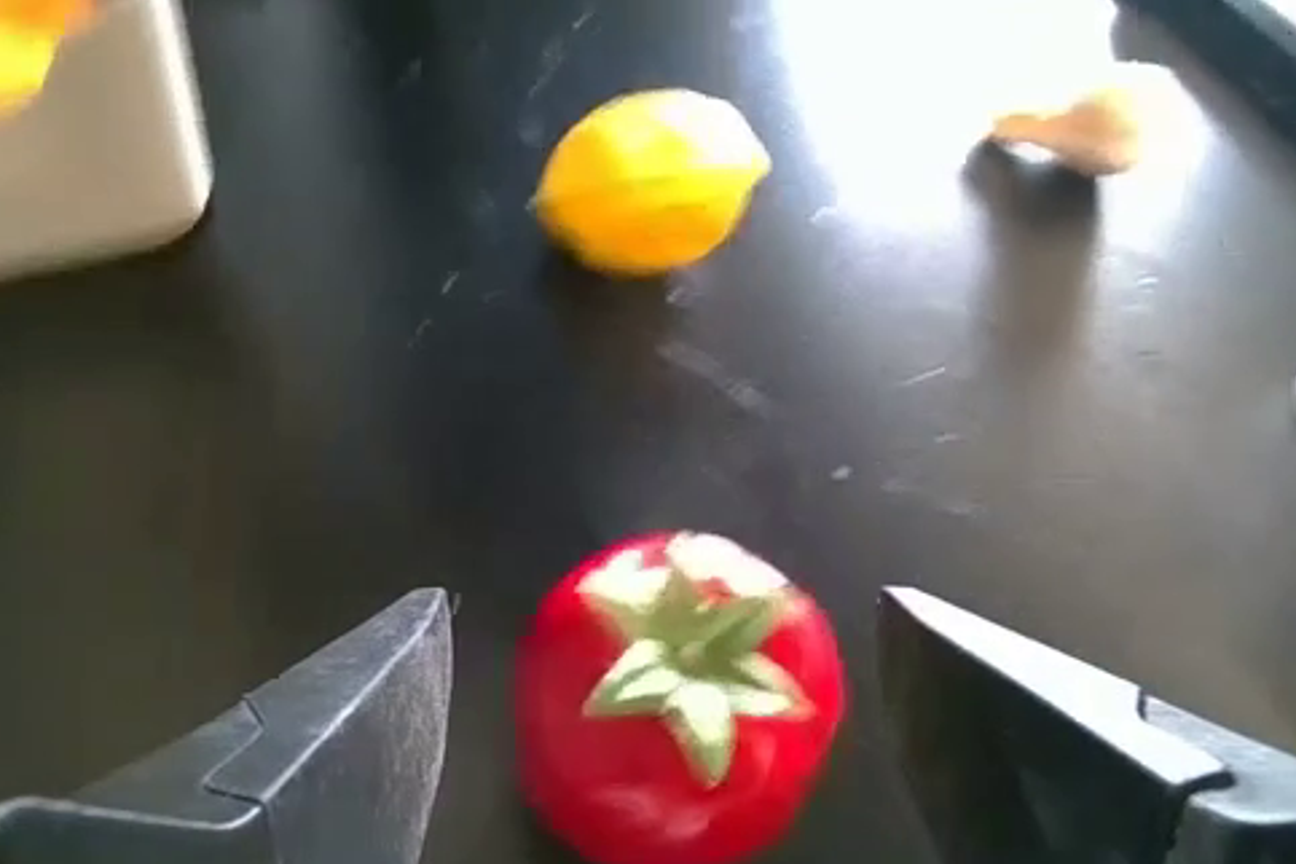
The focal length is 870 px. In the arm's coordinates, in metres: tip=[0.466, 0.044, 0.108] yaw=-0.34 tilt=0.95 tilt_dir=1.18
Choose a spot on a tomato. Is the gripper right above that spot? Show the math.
Tomato: pixel (680, 696)
Where the gripper would land: (636, 748)
Error right in the image ≈ 0.007 m
Error up in the image ≈ 0.009 m
Image right, in the arm's axes = (cos(yaw), sin(yaw)) = (cos(-0.34), sin(-0.34)) = (0.943, -0.333)
Image up, in the arm's axes = (-sin(yaw), cos(yaw)) = (0.333, 0.943)
Move = error right × image right + error up × image up = 0.007 × (0.943, -0.333) + 0.009 × (0.333, 0.943) = (0.010, 0.006) m
Target = tip + move = (0.466, 0.044) + (0.010, 0.006) = (0.476, 0.050) m
Length of the move = √(0.010² + 0.006²) = 0.012 m
Lined up (within 0.02 m)? 0.012 < 0.02, so yes
